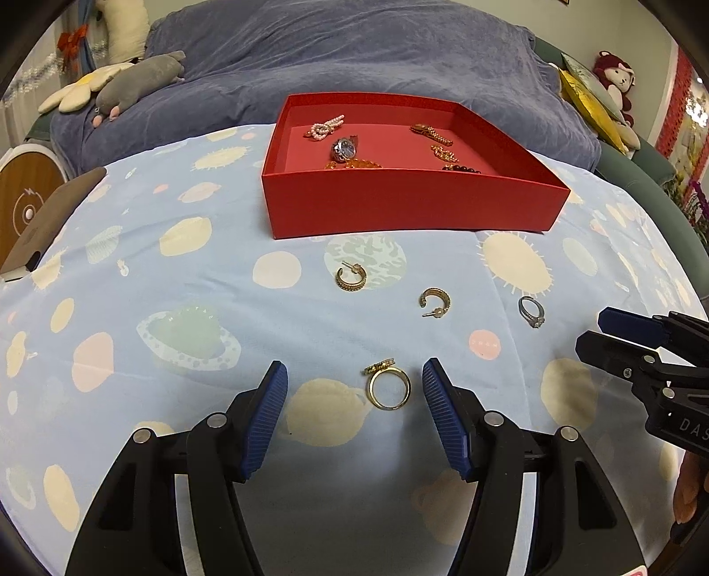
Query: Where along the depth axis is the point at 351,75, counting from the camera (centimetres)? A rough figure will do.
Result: 61 centimetres
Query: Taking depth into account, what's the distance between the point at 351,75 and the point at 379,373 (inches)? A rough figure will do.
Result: 33 inches
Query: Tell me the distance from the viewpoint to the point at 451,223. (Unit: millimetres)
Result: 188 millimetres
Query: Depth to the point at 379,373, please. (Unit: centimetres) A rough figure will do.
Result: 13 centimetres
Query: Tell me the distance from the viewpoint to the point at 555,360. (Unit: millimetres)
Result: 135 millimetres
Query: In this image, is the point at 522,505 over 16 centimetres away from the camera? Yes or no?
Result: no
